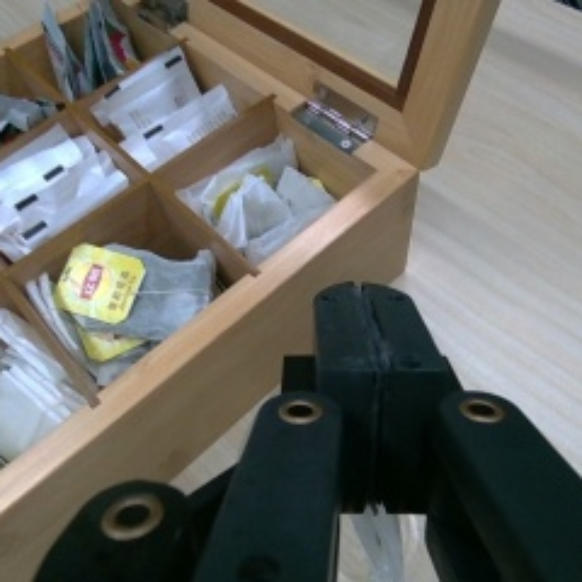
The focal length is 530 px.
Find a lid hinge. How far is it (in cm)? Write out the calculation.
Pixel: (333, 115)
Edge pixels: (326, 136), (349, 102)
Apparent size = sqrt((349 - 326)^2 + (136 - 102)^2) = 41 px
Physical size ≈ 1.8 cm
Depth = focal length * physical size / apparent size = 530 * 1.8 / 41 = 23.3 cm
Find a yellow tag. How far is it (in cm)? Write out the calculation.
Pixel: (103, 272)
Edge pixels: (65, 273), (134, 294)
Apparent size = sqrt((134 - 65)^2 + (294 - 273)^2) = 72 px
Physical size ≈ 3.0 cm
Depth = focal length * physical size / apparent size = 530 * 3.0 / 72 = 22.1 cm
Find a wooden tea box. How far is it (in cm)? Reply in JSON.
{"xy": [151, 420], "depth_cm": 18.4}
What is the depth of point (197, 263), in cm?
20.9
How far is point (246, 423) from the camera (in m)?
0.241
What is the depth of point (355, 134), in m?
0.231
